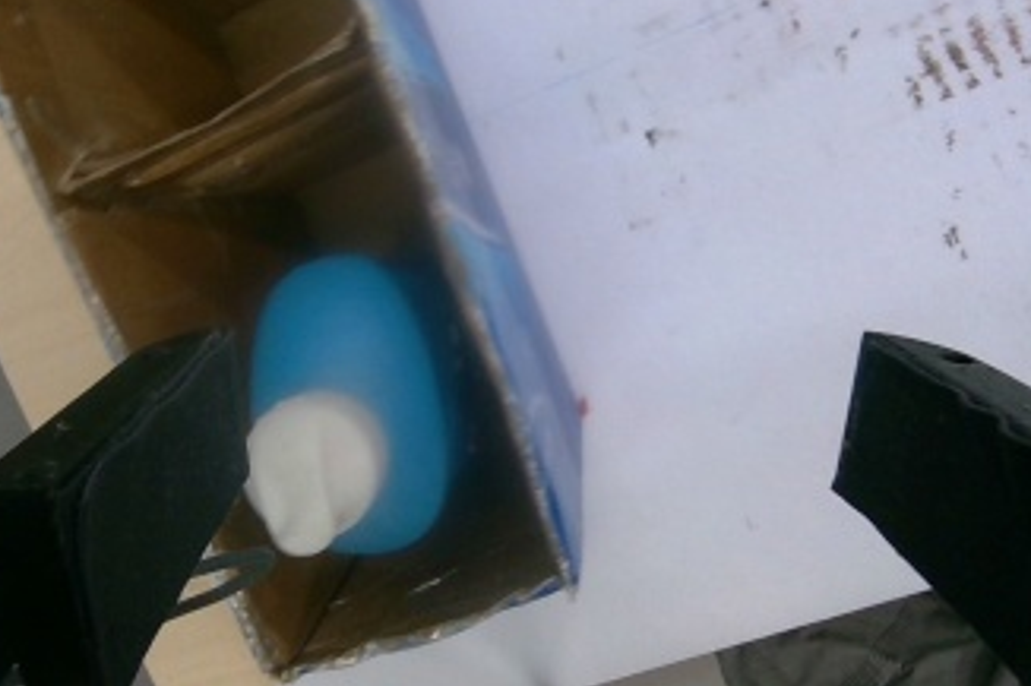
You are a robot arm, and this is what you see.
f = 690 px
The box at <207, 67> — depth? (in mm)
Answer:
It's 309 millimetres away.
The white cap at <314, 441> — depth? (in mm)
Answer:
It's 151 millimetres away.
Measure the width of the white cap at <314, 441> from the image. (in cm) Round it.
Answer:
Around 3 centimetres across.
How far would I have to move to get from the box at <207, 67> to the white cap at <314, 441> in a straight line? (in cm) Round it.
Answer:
Somewhere around 23 centimetres.
